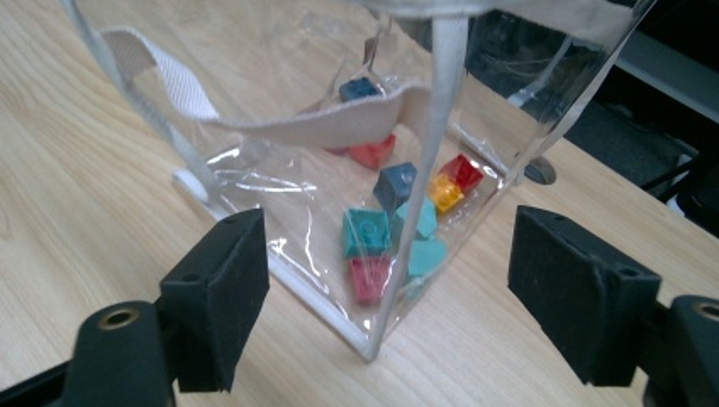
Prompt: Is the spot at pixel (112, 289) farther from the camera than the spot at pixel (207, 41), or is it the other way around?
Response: the spot at pixel (207, 41)

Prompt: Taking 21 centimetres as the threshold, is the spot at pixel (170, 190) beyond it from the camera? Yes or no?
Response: yes

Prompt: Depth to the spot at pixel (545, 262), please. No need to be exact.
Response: approximately 8 centimetres

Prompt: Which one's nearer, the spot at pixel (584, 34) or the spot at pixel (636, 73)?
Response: the spot at pixel (584, 34)

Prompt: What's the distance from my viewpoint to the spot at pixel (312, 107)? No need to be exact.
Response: approximately 37 centimetres

